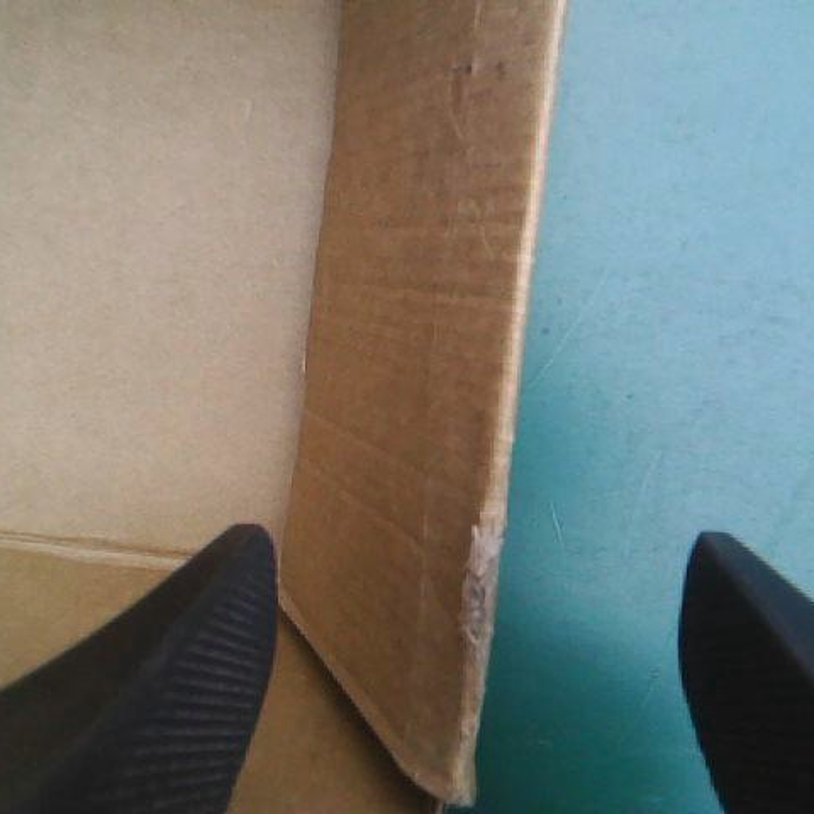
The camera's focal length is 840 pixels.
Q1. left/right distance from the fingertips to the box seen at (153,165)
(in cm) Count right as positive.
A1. -9.3

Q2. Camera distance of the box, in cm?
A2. 24.3

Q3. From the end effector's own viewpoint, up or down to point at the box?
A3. up

